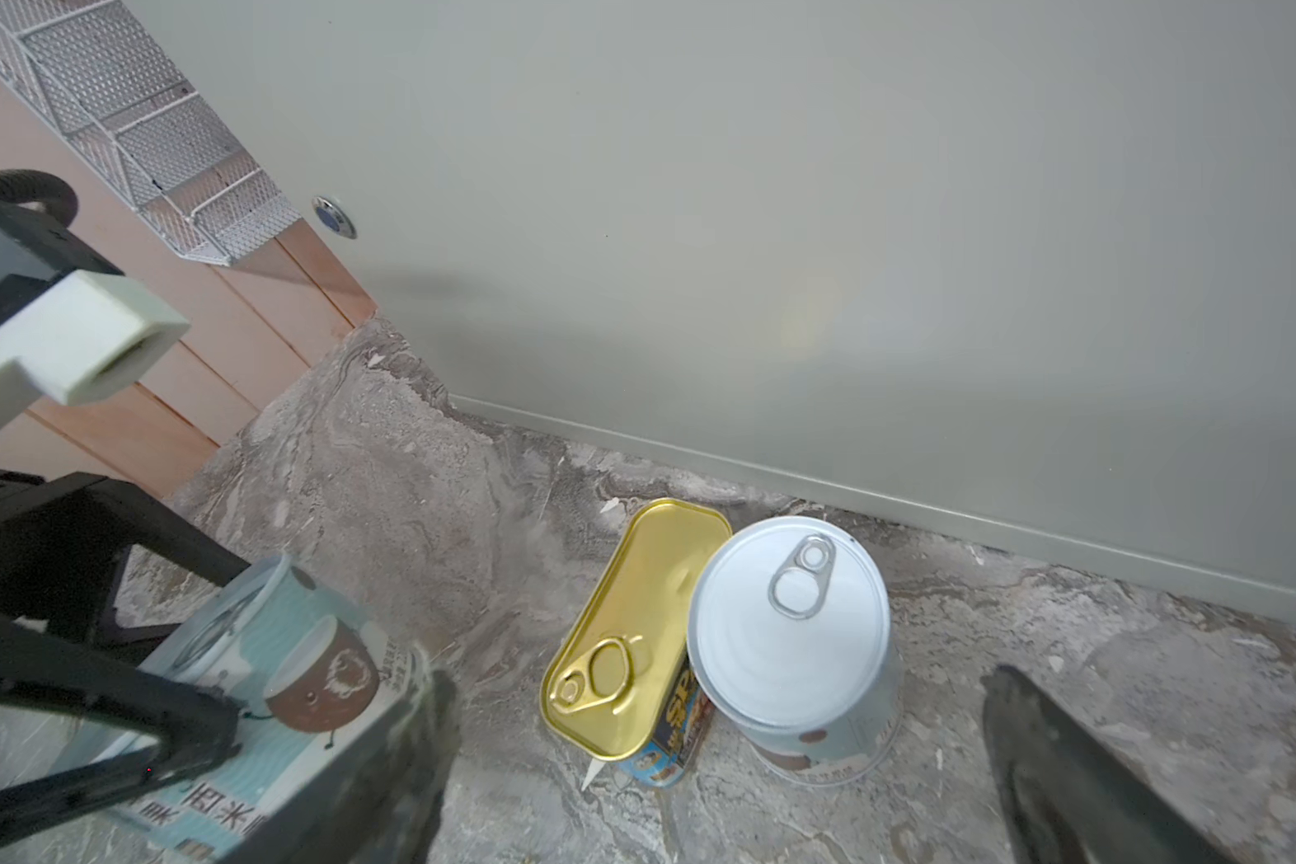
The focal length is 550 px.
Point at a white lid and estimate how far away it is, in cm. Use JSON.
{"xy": [784, 669], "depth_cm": 19.0}
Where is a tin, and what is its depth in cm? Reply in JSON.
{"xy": [625, 704], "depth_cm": 21.1}
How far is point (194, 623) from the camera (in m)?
0.193
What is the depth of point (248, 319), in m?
0.619
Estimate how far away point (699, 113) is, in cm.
17.0
